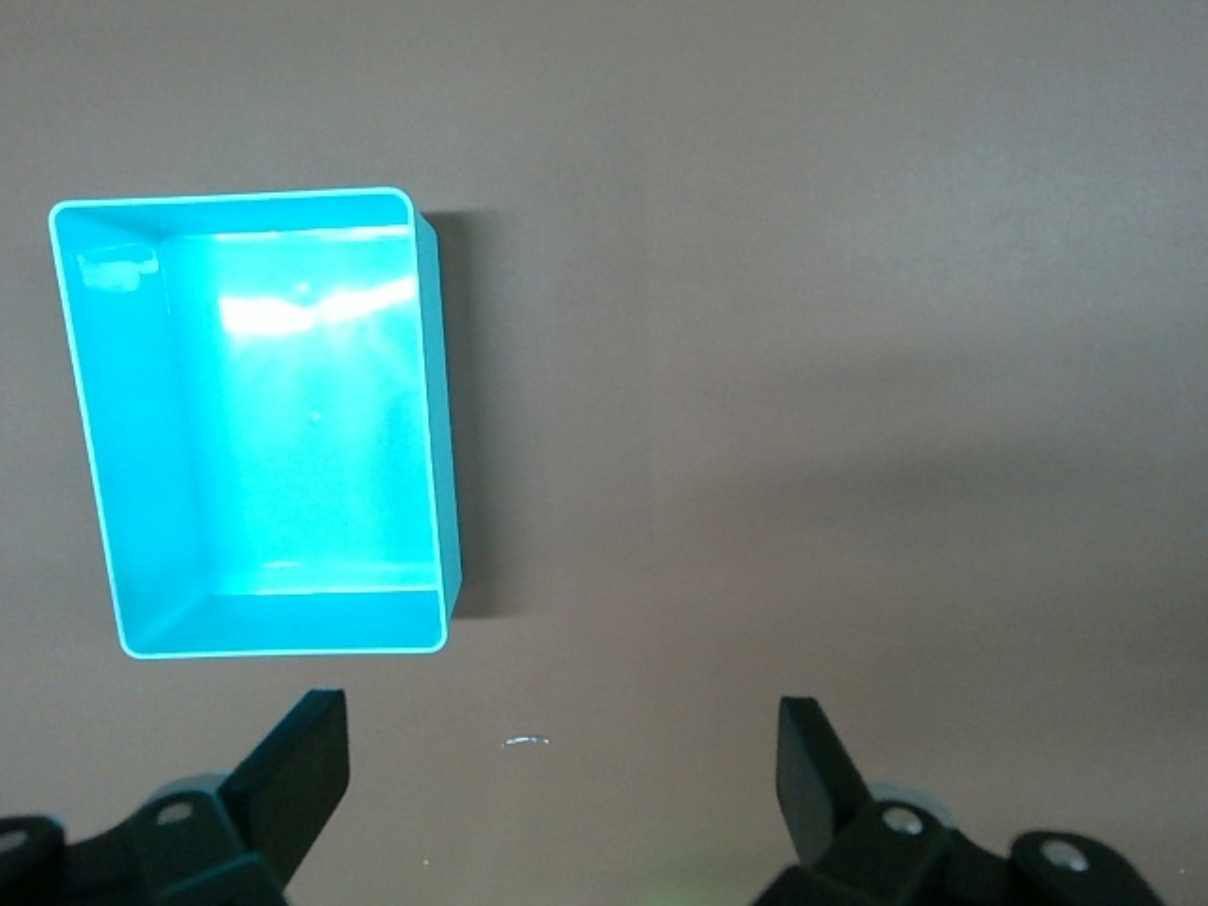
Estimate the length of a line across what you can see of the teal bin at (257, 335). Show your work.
True span ≈ 25.5 cm
Opposite edges: (86, 438), (447, 412)
Span in pixels = √((447 - 86)² + (438 - 412)²) = 362 px
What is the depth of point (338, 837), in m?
0.67
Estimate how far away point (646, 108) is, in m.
0.56
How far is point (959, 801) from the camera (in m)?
0.66
